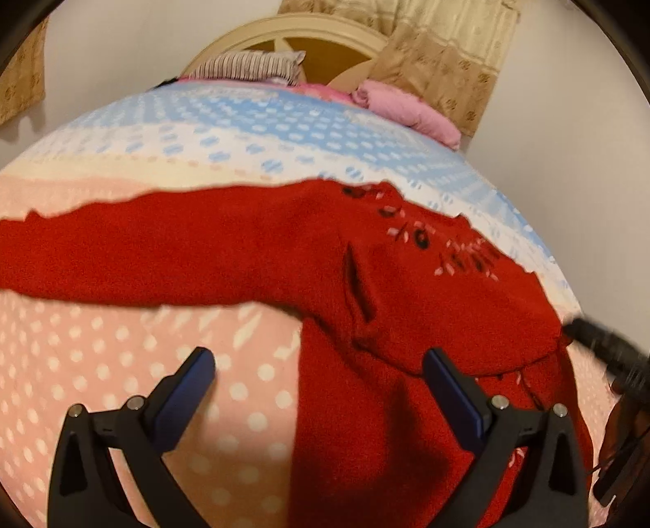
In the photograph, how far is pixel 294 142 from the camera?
1.334ft

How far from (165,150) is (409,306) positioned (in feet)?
1.178

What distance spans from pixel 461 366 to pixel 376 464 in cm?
10.0

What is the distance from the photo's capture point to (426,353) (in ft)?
0.349

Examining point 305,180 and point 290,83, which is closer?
point 305,180

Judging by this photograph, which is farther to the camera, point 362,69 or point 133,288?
point 362,69

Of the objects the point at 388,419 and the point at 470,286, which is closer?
the point at 388,419

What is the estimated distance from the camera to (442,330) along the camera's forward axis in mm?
178

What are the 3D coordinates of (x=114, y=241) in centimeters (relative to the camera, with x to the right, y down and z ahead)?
(-17.0, -2.1, 15.0)

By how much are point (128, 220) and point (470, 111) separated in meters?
1.957

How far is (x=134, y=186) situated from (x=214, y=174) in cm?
9.6

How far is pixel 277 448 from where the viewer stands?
99 mm

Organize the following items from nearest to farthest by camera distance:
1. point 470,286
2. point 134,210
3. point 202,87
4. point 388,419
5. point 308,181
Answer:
1. point 388,419
2. point 134,210
3. point 470,286
4. point 308,181
5. point 202,87

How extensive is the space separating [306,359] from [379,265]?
0.096 m

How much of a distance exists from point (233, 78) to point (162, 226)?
1.341m

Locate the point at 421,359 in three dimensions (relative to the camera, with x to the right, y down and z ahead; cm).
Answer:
(6.3, 6.1, 14.7)

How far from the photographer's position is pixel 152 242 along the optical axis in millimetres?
162

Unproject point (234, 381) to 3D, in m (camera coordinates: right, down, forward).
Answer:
(-0.049, 0.063, 0.118)

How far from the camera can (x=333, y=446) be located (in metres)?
0.103

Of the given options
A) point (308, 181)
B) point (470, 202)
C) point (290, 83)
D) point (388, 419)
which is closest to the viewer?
point (388, 419)

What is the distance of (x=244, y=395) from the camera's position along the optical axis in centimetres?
11.4

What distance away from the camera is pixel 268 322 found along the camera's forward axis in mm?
151

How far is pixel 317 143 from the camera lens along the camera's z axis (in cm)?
43.3
